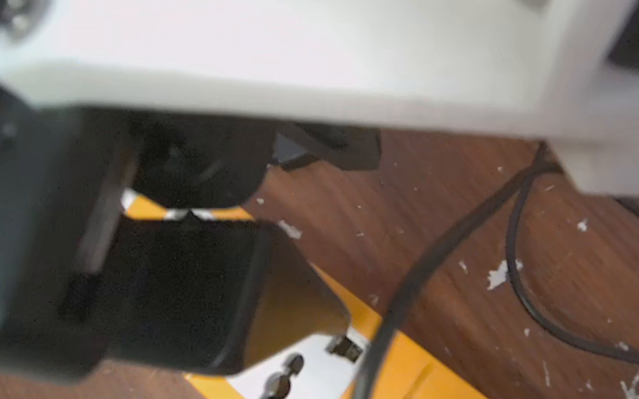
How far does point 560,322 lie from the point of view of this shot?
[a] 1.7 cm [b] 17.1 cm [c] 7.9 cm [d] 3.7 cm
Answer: [b] 17.1 cm
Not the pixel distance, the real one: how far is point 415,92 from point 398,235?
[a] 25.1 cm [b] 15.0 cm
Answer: [b] 15.0 cm
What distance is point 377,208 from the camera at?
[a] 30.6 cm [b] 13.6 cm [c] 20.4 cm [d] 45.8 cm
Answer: [c] 20.4 cm
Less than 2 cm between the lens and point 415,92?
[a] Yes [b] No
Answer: [b] No
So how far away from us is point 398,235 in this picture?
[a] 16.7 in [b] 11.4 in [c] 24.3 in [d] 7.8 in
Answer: [d] 7.8 in
